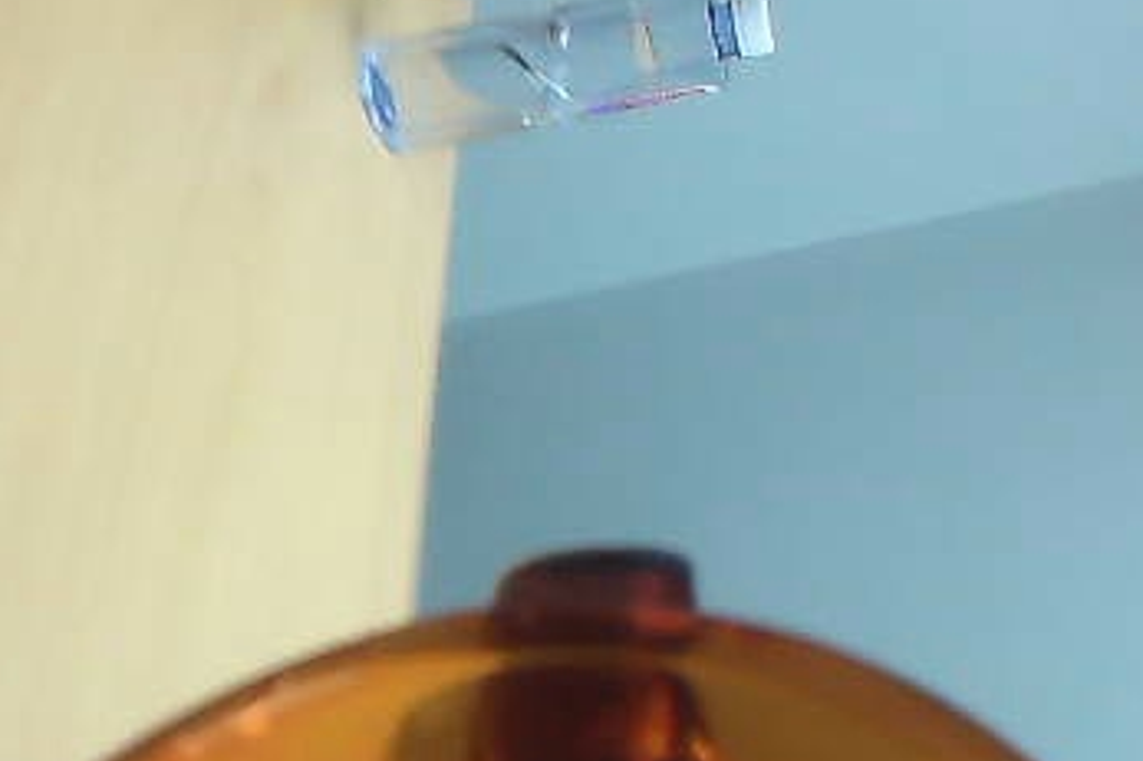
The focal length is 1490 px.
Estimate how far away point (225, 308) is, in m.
0.644
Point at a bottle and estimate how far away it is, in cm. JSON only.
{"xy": [643, 47], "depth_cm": 82.8}
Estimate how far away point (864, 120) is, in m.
2.397
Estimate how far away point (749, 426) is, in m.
2.380
